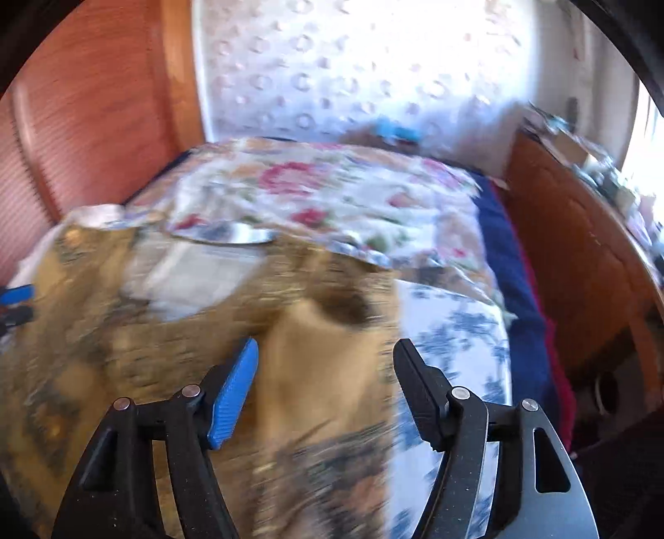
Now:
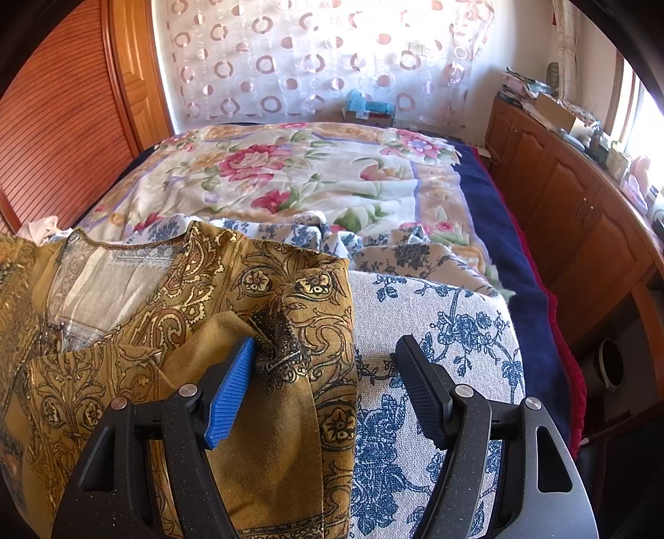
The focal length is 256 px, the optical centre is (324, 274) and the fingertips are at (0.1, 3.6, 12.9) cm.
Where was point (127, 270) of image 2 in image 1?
[216, 261]
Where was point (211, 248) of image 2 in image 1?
[297, 254]
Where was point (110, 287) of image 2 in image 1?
[201, 273]
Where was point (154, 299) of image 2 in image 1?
[250, 286]
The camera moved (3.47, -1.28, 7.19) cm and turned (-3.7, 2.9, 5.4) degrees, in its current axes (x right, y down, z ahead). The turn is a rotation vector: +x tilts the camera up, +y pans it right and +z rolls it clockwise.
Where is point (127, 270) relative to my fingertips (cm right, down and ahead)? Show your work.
Match in image 1: (216, 261)
Lens distortion: too large to triangulate
Estimated depth ≈ 15.4 cm
Right of the camera ≈ -15.2 cm
Down from the camera ≈ -0.4 cm
From the fingertips = (right, down, depth) - fingertips = (-15.2, -0.4, 15.4) - (0.1, 3.6, 12.9) = (-15.3, -4.0, 2.5) cm
Is that point where the fingertips would close? no
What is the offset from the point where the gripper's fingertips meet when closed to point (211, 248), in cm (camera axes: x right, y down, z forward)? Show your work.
Match in image 1: (297, 254)
Lens distortion: too large to triangulate
Estimated depth ≈ 15.9 cm
Right of the camera ≈ -7.5 cm
Down from the camera ≈ -1.8 cm
From the fingertips = (right, down, depth) - fingertips = (-7.5, -1.8, 15.9) - (0.1, 3.6, 12.9) = (-7.6, -5.4, 3.0) cm
Is that point where the fingertips would close? no
